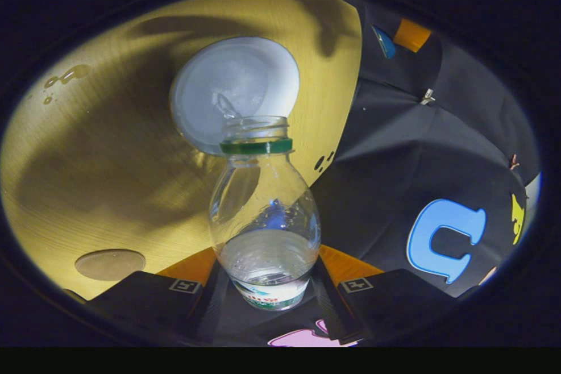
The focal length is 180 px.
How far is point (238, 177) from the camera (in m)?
0.088
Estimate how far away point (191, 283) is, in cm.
7.1
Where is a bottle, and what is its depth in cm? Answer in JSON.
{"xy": [264, 212], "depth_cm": 8.7}
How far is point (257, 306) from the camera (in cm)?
11.2
